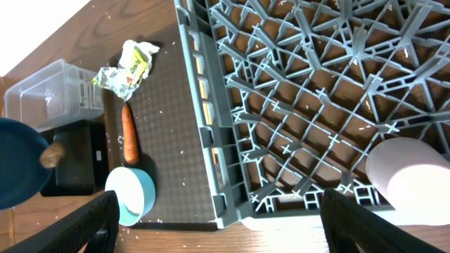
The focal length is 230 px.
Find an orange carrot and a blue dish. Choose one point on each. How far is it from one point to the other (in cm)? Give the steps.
Orange carrot: pixel (130, 141), depth ≈ 50.0 cm
Blue dish: pixel (24, 176), depth ≈ 50.8 cm
Offset across the image ≈ 25.6 cm
Depth offset = 50.8 - 50.0 = 0.8 cm
Straight-line distance = √(offset across the image² + depth offset²) = √(25.6² + 0.8²) = 25.6 cm
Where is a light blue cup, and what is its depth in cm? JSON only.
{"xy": [129, 181], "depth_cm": 49.7}
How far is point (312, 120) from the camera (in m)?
0.32
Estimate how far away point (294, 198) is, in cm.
35.1
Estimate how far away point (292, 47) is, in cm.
35.0
